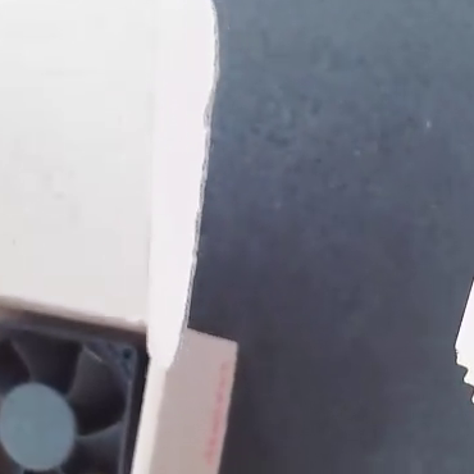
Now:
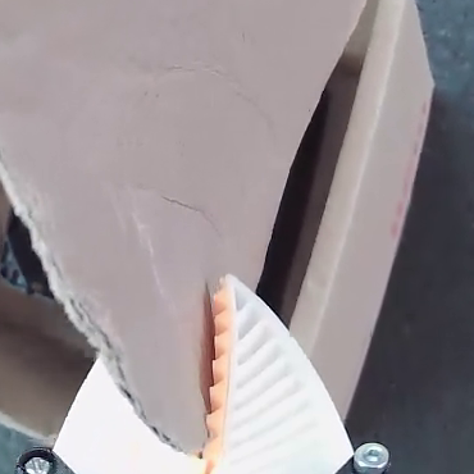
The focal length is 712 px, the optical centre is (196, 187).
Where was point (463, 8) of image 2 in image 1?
[260, 276]
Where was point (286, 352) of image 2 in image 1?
out of view
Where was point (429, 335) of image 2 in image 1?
out of view
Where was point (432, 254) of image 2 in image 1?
[243, 459]
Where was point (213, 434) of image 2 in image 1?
out of view
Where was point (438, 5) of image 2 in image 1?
[241, 276]
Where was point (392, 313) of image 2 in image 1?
out of view
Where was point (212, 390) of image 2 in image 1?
out of view
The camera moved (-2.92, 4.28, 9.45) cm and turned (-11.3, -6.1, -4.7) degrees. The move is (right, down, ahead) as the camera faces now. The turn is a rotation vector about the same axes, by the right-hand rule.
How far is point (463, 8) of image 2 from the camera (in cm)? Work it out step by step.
In image 1: (260, 276)
Lens distortion: too large to triangulate
Estimated depth ≈ 22.0 cm
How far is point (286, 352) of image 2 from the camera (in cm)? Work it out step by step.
In image 1: out of view, so can't triangulate
Estimated depth ≈ 11.7 cm
